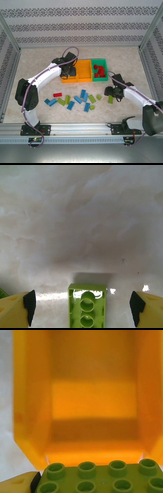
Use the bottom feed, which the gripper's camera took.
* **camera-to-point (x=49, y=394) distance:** 20.7 cm
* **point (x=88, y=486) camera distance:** 7.7 cm
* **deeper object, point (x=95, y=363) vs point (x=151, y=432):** point (x=95, y=363)
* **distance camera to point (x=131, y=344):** 20.9 cm
